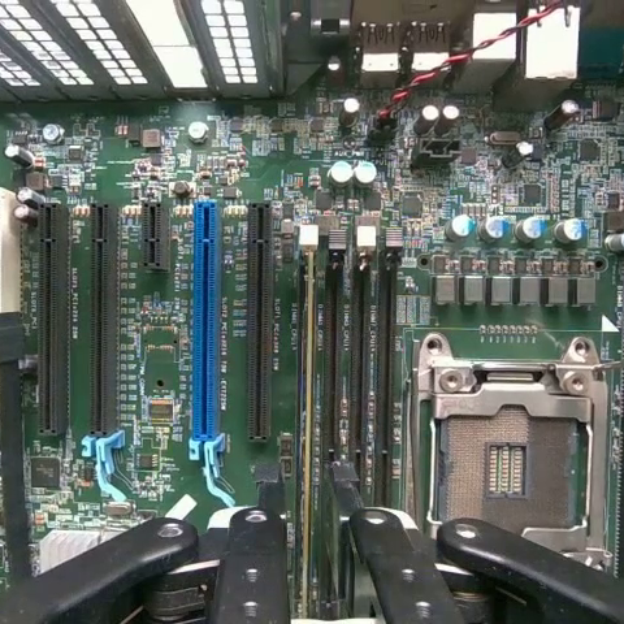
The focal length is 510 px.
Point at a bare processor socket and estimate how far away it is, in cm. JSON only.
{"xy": [506, 455], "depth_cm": 19.6}
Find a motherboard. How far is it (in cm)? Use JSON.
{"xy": [159, 351], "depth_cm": 20.5}
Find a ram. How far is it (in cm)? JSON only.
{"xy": [308, 390], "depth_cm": 19.9}
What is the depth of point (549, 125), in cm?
19.4
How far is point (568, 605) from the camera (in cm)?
8.0
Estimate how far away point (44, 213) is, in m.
0.197
